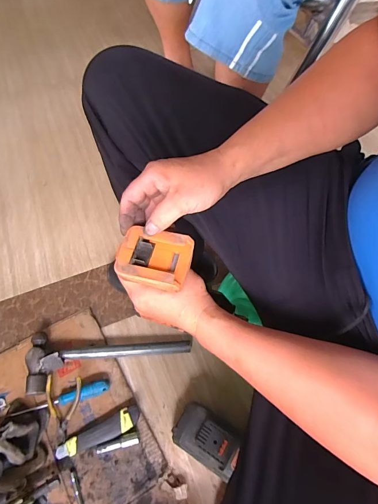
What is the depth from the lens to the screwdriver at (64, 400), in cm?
62.1
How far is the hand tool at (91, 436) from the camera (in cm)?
59.4
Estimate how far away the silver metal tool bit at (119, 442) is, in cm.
58.4
